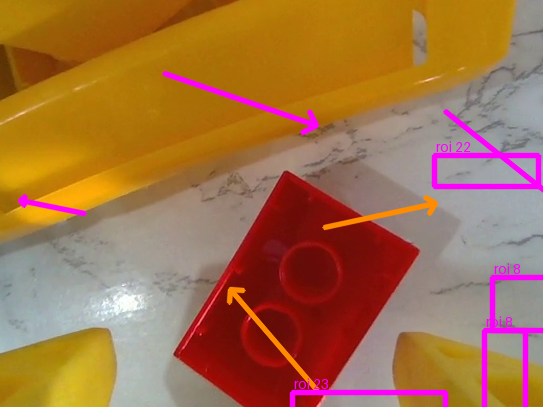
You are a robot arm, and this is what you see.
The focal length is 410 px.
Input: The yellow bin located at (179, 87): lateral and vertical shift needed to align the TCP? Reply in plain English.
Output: Approximately 14 millimetres to the left and 58 millimetres up.
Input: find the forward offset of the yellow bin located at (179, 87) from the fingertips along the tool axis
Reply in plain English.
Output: Roughly 7 millimetres.
